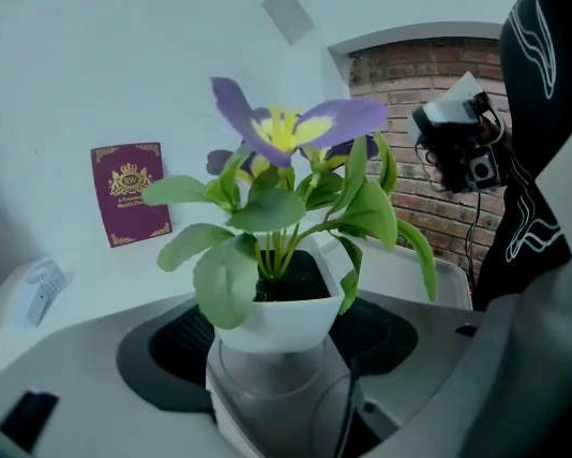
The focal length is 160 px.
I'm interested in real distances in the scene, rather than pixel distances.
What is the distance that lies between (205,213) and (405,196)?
28.68 inches

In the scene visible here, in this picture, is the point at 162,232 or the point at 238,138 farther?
the point at 238,138

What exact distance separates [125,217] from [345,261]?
0.439 metres

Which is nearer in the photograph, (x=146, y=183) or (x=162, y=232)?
(x=146, y=183)

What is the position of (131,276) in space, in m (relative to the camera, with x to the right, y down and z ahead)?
(-0.248, 0.084, 0.193)

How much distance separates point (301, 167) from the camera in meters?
0.615

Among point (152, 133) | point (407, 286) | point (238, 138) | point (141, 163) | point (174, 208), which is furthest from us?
point (238, 138)

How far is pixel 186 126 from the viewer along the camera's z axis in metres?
0.333

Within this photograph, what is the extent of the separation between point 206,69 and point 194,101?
0.375 feet

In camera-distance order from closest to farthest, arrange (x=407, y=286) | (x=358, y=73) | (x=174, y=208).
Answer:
(x=407, y=286), (x=174, y=208), (x=358, y=73)

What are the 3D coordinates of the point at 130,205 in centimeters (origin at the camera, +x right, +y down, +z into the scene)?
(-33.3, -4.4, 25.4)

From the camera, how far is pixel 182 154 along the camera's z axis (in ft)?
1.156

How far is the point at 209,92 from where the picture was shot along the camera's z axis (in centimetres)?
33.7

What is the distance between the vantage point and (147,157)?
0.252 metres

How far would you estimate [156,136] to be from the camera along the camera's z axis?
0.289 m

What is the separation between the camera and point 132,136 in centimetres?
24.6

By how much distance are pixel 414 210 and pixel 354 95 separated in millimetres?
545

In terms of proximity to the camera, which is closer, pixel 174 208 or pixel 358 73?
pixel 174 208

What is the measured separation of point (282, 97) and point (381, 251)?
24.47 inches

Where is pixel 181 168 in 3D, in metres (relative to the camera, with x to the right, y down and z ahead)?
(-0.280, -0.159, 0.363)

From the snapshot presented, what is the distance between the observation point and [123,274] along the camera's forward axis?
191 mm

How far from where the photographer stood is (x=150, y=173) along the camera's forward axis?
0.880 feet

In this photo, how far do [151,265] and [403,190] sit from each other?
0.803 metres
